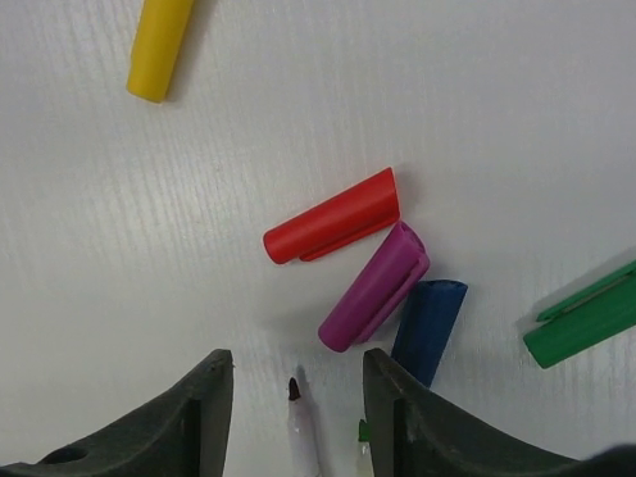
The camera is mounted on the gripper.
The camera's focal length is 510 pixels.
In the pointing direction, the distance still to close between the jaws and the red cap located at 364,209 is 26 mm.
Considering the purple cap located at 399,262 and the yellow cap located at 166,12, the one nearest the gripper tips turns out to be the purple cap.
